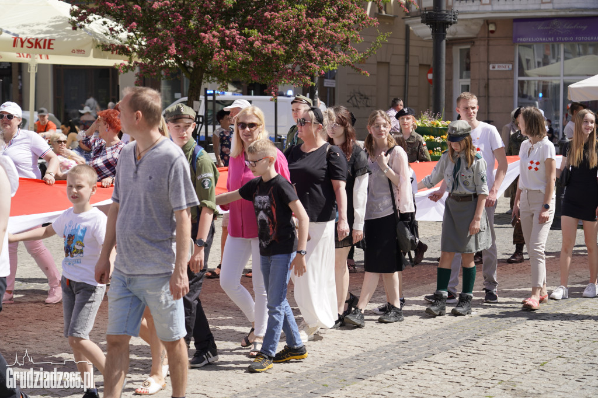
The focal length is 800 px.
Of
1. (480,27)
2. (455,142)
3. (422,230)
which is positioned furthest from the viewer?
(480,27)

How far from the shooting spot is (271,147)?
18.5 ft

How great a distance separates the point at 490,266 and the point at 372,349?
94.2 inches

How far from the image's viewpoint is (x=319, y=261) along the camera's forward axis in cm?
626

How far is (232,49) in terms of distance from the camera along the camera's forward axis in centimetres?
1477

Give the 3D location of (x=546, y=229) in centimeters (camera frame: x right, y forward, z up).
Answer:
(248, 796, -30)

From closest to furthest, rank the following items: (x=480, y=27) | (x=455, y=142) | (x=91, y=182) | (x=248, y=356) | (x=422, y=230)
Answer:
(x=91, y=182)
(x=248, y=356)
(x=455, y=142)
(x=422, y=230)
(x=480, y=27)

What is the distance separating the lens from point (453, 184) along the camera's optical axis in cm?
754

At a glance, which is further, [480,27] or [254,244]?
[480,27]

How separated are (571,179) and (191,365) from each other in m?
4.69

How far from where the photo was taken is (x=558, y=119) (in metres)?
28.2

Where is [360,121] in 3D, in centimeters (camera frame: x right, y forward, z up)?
(251, 3269, 318)

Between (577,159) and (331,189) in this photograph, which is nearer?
(331,189)

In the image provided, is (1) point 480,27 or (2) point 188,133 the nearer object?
(2) point 188,133

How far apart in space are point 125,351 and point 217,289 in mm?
4233

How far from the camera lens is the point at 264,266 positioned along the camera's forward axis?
5.81m

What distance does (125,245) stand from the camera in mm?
4391

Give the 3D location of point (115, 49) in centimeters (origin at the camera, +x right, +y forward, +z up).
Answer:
(-296, 1283, 242)

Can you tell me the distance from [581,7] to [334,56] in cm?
1390

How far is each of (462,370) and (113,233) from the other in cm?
271

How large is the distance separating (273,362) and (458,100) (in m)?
3.84

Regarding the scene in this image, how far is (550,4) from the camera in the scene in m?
26.7

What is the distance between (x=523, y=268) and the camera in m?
10.1
